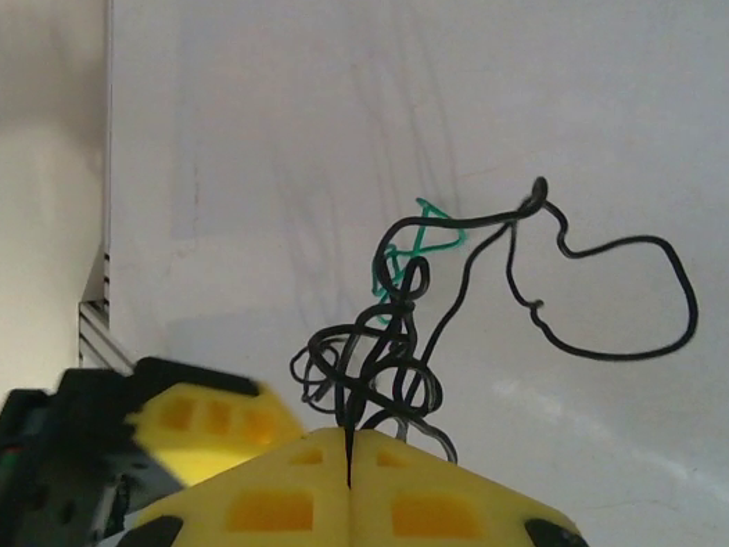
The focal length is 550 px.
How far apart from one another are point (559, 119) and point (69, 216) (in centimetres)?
62.9

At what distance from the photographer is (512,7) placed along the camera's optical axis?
0.23 meters

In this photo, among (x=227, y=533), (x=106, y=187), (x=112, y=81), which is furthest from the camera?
(x=106, y=187)

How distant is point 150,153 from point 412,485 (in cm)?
49.8

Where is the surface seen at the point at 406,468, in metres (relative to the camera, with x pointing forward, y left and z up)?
(0.077, -0.006, -0.027)

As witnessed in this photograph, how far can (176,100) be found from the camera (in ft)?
1.49

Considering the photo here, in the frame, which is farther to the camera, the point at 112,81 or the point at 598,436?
the point at 112,81

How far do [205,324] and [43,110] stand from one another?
1.206ft

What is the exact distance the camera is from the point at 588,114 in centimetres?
21.0

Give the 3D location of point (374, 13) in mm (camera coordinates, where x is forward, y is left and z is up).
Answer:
(283, -5, 137)

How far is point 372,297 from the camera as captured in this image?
12.06 inches

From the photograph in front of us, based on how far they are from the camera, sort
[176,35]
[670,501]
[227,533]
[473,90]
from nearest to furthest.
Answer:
1. [227,533]
2. [670,501]
3. [473,90]
4. [176,35]

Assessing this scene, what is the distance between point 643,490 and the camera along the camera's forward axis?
0.21 meters

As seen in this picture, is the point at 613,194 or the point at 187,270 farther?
the point at 187,270

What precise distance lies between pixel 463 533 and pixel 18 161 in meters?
0.69

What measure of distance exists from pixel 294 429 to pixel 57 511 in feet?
0.23

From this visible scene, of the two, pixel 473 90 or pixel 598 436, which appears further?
pixel 473 90

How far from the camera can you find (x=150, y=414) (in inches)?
6.28

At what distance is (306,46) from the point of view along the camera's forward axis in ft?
1.06

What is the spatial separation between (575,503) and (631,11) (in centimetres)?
19.3

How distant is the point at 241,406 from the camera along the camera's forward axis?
0.17m

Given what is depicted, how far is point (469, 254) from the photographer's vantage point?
0.840 feet

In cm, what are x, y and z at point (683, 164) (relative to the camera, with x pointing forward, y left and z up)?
(18.9, -11.0, 3.8)
